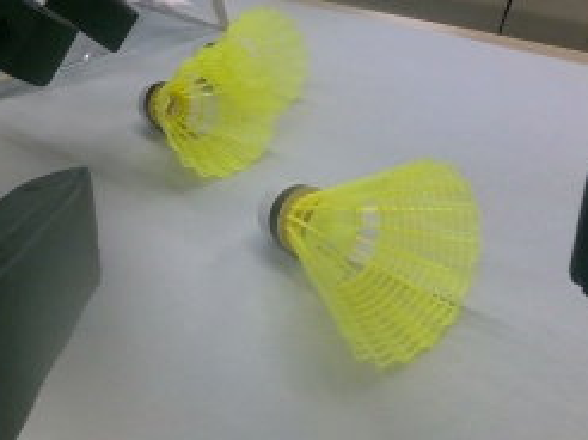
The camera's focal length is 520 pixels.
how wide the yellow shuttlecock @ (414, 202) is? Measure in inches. 2.3
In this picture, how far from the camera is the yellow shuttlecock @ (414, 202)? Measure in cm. 18.1
